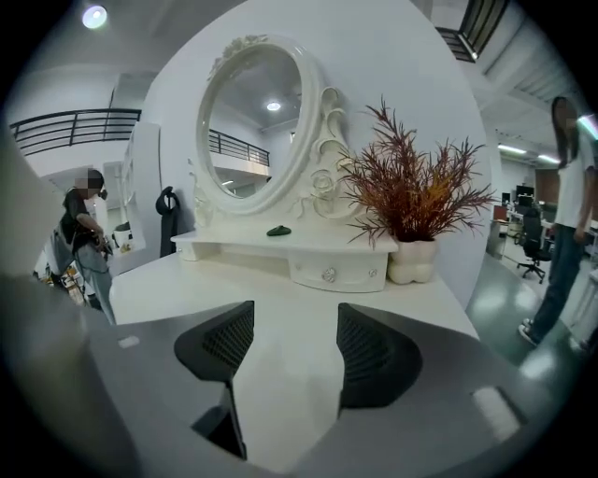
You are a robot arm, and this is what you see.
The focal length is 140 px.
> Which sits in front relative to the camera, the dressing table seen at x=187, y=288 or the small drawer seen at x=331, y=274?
The small drawer.
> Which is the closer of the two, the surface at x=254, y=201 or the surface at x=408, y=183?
The surface at x=408, y=183.
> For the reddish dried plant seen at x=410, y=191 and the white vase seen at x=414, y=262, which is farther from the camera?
The white vase.
